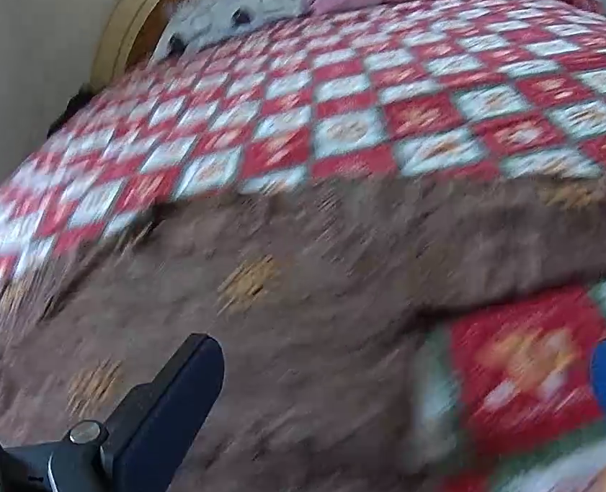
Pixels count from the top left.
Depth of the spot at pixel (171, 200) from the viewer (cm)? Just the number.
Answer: 50.2
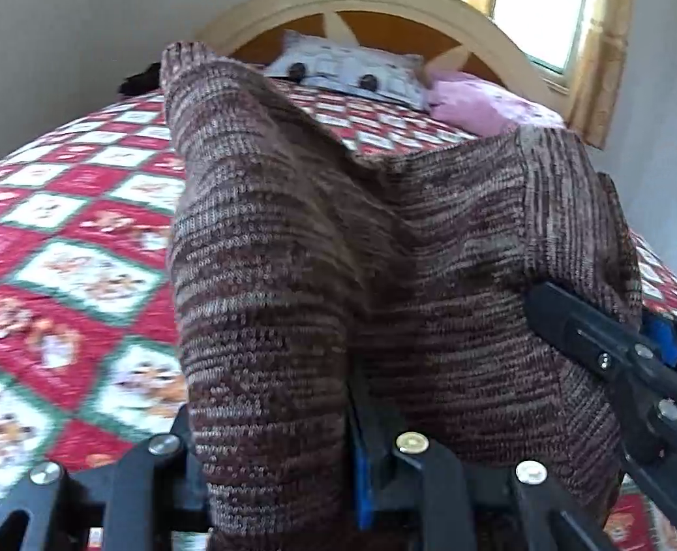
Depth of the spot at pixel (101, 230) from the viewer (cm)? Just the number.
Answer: 37.6
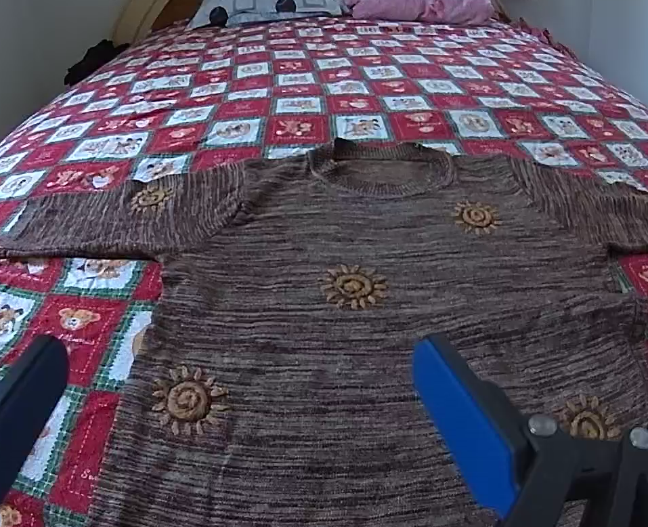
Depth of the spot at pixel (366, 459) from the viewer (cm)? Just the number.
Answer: 23.1
